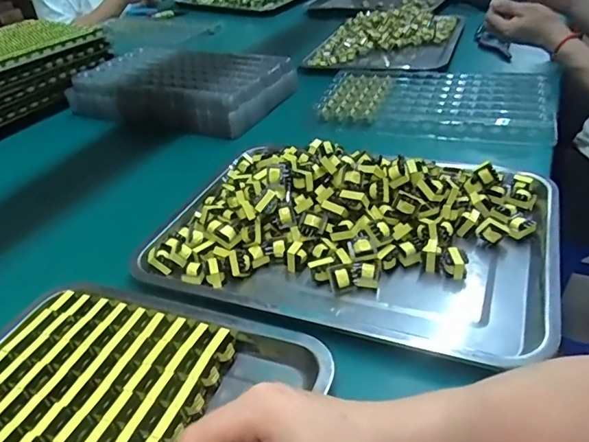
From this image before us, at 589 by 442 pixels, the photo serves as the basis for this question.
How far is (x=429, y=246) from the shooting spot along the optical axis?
0.46 meters

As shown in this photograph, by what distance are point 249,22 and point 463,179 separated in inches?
41.79

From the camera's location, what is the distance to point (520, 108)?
691 millimetres

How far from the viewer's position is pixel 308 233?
49.1cm

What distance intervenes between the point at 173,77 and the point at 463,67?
628 millimetres

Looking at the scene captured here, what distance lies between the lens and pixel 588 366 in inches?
12.00

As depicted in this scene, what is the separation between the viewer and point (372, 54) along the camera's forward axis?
3.407 ft

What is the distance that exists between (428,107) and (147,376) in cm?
56.9

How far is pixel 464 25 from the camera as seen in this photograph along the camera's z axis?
1.09 metres

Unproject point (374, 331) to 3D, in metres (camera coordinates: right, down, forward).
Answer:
(0.063, 0.087, 0.384)

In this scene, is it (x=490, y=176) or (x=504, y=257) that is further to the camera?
(x=490, y=176)

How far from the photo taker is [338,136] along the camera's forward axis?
2.505 feet

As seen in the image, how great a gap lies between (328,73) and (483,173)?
49.5 centimetres

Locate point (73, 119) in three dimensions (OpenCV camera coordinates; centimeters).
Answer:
(-39.9, -18.4, 87.9)

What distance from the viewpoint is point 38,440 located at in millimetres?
334

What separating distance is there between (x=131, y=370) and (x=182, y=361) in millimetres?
42

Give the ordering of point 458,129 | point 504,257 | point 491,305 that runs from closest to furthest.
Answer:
point 491,305, point 504,257, point 458,129

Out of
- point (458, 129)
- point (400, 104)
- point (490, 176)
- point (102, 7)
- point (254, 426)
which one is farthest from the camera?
point (102, 7)

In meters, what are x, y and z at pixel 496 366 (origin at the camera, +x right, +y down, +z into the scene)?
(0.145, 0.104, 0.349)

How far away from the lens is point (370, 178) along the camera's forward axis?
50.2 cm

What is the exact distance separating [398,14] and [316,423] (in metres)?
1.07

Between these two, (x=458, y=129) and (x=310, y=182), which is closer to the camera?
(x=310, y=182)

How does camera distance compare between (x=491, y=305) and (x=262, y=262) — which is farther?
(x=262, y=262)
